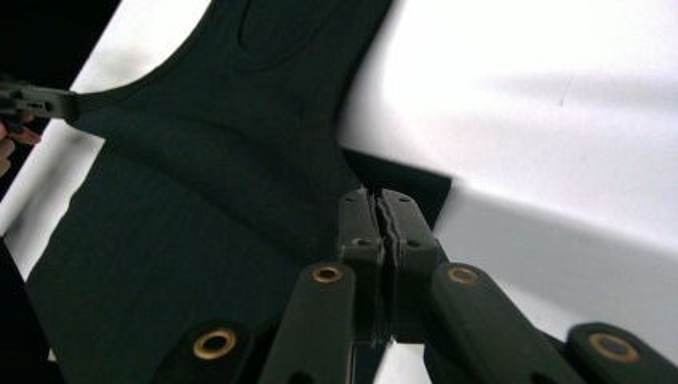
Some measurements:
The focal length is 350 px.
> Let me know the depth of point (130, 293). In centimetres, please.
25.0cm.
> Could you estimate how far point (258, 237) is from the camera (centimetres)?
19.6cm.
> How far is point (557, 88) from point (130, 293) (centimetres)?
28.7cm.
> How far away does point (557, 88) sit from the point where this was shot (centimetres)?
13.6cm.
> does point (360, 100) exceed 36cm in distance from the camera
No.
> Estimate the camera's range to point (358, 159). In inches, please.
6.9in.
